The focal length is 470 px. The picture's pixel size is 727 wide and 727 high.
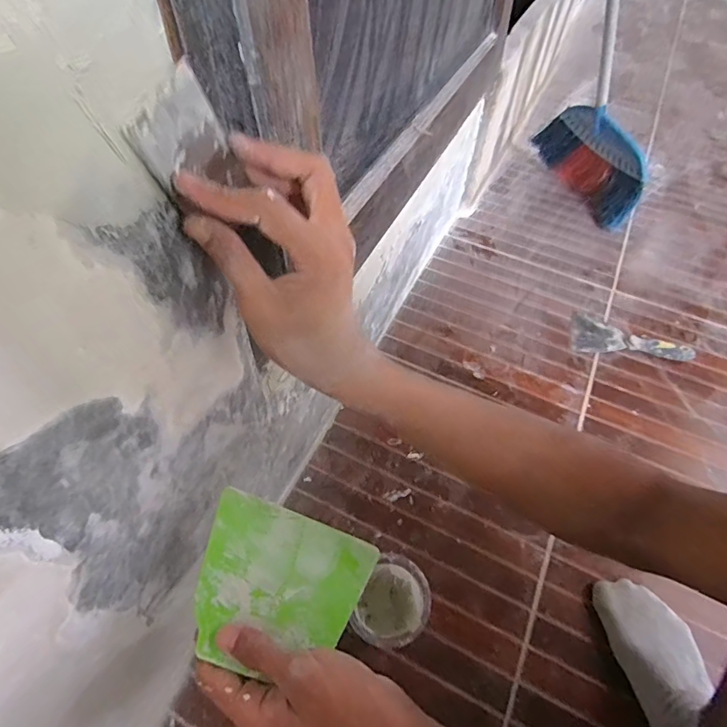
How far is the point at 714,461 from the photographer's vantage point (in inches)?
28.40

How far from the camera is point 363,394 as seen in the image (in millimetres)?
293

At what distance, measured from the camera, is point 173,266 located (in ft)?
0.859

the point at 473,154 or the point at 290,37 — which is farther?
the point at 473,154

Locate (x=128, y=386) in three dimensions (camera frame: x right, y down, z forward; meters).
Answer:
(-0.135, 0.013, 0.267)

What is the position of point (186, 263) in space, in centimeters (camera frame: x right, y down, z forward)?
(-10.3, -5.8, 27.2)

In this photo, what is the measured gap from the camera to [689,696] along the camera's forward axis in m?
0.488

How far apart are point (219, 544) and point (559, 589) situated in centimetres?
47.4

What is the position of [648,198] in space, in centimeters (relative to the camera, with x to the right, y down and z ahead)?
(70.0, -40.4, 114.1)

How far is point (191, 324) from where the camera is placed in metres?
0.297

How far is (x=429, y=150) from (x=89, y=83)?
1.617 feet

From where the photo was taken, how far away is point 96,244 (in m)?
0.210

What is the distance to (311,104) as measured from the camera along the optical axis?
31.8 cm

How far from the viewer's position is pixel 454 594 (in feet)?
1.953

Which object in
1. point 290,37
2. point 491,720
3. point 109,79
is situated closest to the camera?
point 109,79

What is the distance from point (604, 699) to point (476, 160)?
3.035 feet

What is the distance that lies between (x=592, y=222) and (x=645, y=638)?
85.3 cm

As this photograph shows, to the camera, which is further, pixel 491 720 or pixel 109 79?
pixel 491 720

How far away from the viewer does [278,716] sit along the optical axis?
0.270 metres

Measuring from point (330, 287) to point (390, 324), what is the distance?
1.964 ft

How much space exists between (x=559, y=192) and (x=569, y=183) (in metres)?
0.033

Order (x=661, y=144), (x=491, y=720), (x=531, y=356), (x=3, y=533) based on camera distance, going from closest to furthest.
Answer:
(x=3, y=533) → (x=491, y=720) → (x=531, y=356) → (x=661, y=144)

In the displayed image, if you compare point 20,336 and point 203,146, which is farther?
point 203,146
